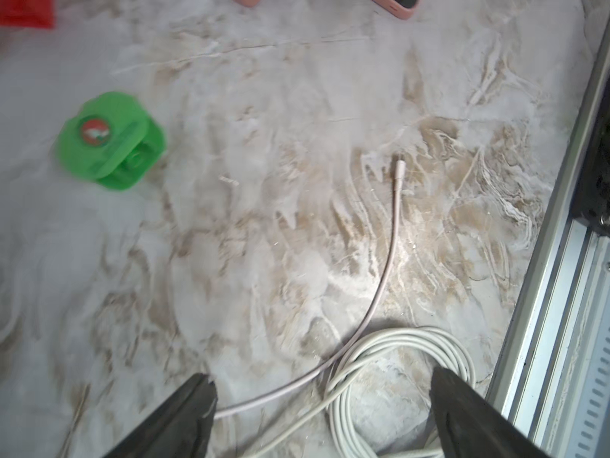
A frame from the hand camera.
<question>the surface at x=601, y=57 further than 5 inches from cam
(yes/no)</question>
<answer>Yes.</answer>
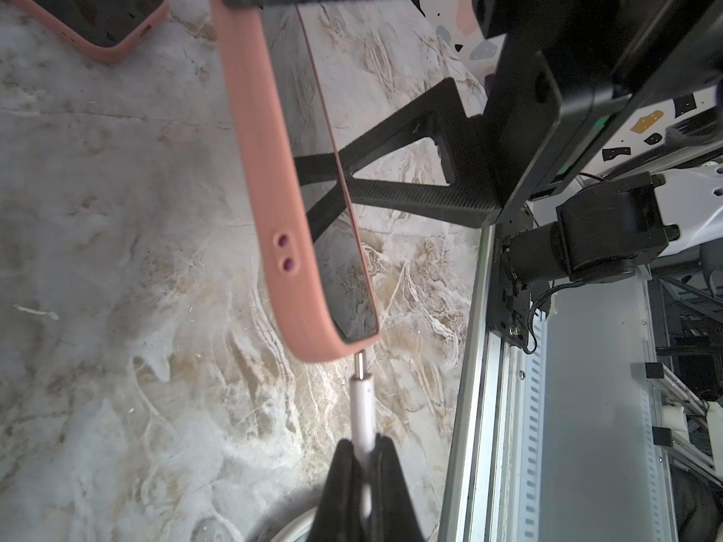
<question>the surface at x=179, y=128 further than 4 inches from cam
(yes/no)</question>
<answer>Yes.</answer>
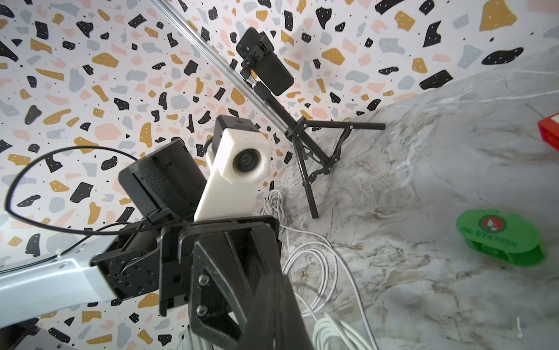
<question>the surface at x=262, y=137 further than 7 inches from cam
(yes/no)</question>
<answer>No.</answer>
